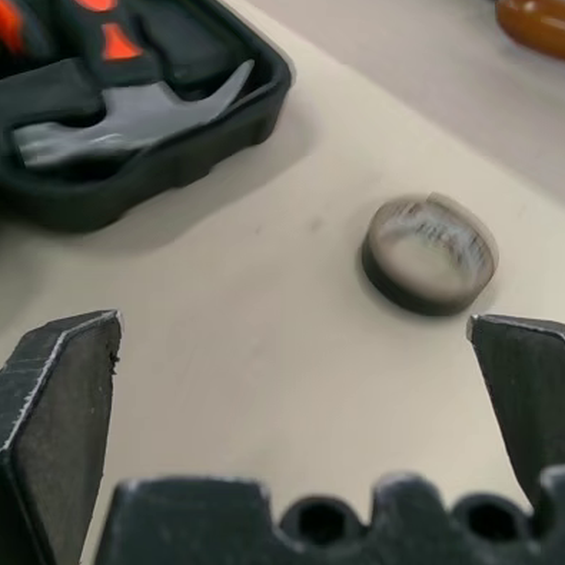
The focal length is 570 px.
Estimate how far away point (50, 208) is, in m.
0.192
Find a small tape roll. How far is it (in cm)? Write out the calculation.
Pixel: (429, 255)
Endpoints: (377, 213), (477, 294)
Size in the image = √((477 - 377)² + (294 - 213)²) = 129 px
Real size ≈ 5.1 cm
Depth = focal length · real size / size in the image = 570 · 5.1 / 129 = 22.5 cm
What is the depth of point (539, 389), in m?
0.082
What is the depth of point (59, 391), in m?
0.071
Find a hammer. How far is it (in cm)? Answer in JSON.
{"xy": [146, 112], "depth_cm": 22.3}
